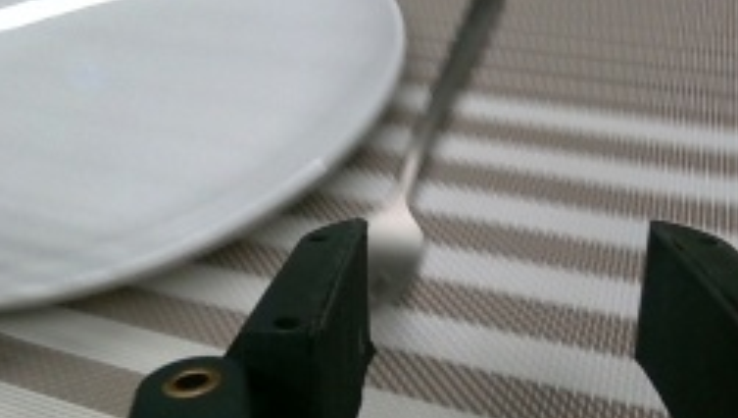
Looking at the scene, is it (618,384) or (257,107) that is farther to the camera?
(257,107)

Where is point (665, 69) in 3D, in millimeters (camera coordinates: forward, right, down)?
(214, 105, -49)

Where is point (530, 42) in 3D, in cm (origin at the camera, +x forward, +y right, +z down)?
(23.6, 6.1, -6.3)

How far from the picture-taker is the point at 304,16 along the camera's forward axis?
258 mm

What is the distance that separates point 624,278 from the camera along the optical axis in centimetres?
15.7

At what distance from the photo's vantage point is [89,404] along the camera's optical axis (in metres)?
0.159

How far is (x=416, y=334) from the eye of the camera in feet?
0.514

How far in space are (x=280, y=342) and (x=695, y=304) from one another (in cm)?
5.2

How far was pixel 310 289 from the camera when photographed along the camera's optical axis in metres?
0.081

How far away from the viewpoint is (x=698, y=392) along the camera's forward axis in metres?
0.077

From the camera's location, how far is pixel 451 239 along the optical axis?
175 mm

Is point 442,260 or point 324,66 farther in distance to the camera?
point 324,66

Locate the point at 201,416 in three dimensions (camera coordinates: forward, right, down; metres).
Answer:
(0.063, -0.016, 0.020)

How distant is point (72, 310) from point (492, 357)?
4.44 inches

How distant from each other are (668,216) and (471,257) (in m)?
0.056

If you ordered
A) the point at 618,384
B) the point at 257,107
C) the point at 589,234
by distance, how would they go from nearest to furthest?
1. the point at 618,384
2. the point at 589,234
3. the point at 257,107

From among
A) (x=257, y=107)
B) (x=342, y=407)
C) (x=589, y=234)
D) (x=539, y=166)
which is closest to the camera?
(x=342, y=407)

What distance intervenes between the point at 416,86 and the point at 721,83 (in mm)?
105

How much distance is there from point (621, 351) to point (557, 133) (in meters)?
0.081

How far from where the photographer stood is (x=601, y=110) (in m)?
0.204

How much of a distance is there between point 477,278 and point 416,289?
0.054 ft

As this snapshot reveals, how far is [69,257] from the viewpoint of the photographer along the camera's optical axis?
17.9 cm
